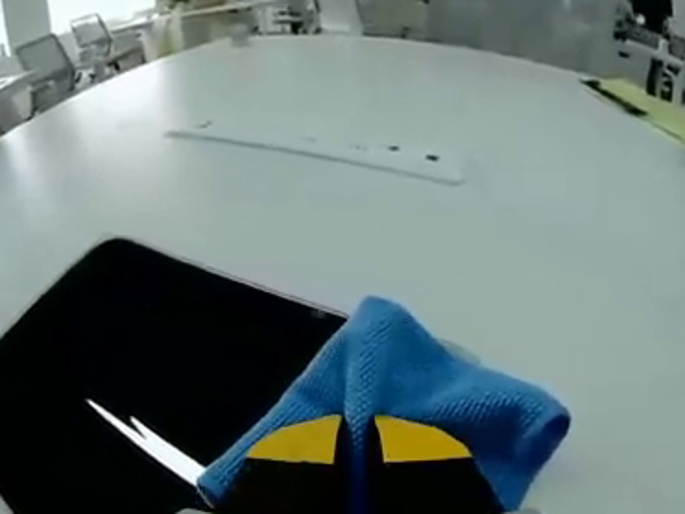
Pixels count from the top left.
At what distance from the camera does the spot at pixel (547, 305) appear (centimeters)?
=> Roughly 18 centimeters
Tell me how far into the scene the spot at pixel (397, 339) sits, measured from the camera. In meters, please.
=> Roughly 0.13 meters
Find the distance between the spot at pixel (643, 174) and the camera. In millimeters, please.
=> Roughly 298 millimeters
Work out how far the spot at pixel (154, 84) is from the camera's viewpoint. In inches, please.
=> Roughly 22 inches
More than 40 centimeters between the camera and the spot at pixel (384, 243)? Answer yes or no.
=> No
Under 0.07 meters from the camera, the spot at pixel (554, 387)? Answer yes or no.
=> No
